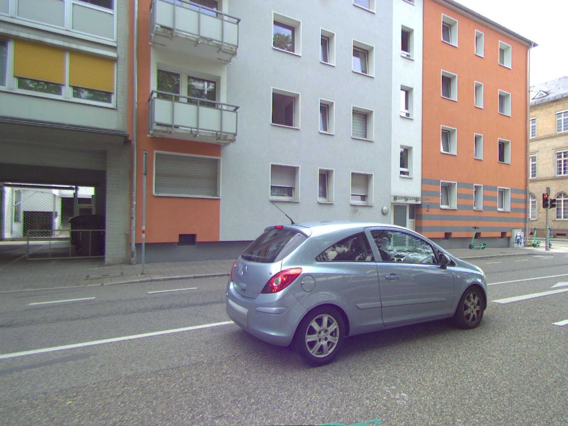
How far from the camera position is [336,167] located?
1450cm

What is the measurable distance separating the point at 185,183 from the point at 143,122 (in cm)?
220

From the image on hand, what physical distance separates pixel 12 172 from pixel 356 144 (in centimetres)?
1359

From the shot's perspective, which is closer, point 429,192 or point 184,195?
point 184,195

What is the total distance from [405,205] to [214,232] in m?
9.71

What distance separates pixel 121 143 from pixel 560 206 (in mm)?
40210

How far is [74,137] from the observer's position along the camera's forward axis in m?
10.4

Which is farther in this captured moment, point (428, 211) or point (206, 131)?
point (428, 211)

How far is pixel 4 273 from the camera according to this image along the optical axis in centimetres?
917

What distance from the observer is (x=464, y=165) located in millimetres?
18436

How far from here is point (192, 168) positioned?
1209 cm

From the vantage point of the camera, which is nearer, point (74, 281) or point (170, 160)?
point (74, 281)

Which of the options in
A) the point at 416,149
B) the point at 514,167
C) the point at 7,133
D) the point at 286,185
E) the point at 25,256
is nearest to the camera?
the point at 7,133

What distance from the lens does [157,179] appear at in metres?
11.6

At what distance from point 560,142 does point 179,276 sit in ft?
130

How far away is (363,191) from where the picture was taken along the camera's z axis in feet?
50.8

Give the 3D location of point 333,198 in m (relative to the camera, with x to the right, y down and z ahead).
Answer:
(2.06, -0.59, 14.43)

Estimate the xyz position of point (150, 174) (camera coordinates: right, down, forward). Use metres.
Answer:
(-4.15, -1.14, 11.20)

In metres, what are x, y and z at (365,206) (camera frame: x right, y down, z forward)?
(3.61, -0.28, 15.20)

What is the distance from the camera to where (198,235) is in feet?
38.9

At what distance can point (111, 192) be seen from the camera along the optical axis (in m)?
10.8

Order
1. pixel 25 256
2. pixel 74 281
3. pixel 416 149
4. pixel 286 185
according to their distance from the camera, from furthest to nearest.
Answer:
pixel 416 149
pixel 286 185
pixel 25 256
pixel 74 281

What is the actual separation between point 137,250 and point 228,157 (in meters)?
4.13
